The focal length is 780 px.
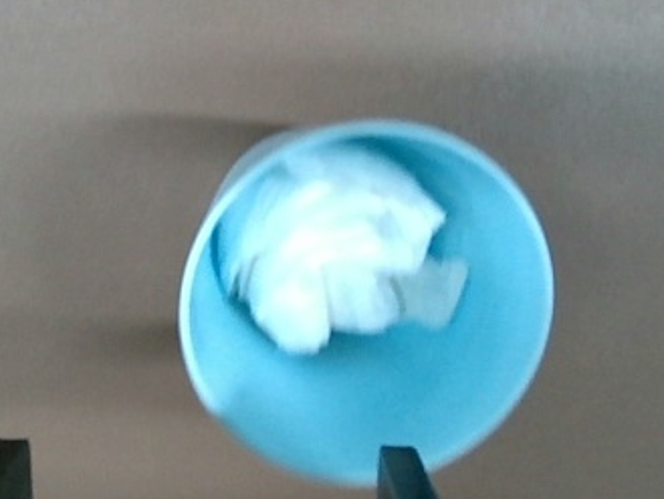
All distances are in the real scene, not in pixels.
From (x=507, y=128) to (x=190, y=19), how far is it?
0.332 feet

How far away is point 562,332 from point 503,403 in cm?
9.6

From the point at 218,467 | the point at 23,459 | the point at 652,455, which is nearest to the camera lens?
the point at 23,459

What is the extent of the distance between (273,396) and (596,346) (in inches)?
4.95

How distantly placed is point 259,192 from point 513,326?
0.07 m

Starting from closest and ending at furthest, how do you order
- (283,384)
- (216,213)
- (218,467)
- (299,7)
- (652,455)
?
(216,213) < (283,384) < (299,7) < (218,467) < (652,455)

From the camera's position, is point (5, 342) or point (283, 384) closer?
point (283, 384)

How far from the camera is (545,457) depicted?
277 millimetres

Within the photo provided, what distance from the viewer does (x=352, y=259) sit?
0.20 m

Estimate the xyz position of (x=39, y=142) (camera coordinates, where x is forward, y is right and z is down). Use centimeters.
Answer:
(22.0, -8.5, -3.1)

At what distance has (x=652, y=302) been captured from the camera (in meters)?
0.27

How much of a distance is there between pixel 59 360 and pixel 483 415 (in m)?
0.13

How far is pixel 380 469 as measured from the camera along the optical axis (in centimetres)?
15.1

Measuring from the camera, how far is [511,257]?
0.615 feet

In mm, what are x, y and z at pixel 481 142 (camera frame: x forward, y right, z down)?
(244, 45, -33)

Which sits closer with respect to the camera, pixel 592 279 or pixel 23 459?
pixel 23 459

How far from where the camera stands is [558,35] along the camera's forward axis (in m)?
0.24

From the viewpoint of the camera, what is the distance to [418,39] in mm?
232

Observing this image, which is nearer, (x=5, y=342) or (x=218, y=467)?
(x=5, y=342)

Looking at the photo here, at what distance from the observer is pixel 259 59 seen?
0.23m

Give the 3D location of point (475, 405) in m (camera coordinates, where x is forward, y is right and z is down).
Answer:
(0.183, 0.032, 0.035)

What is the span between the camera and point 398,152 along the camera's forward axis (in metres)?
0.19
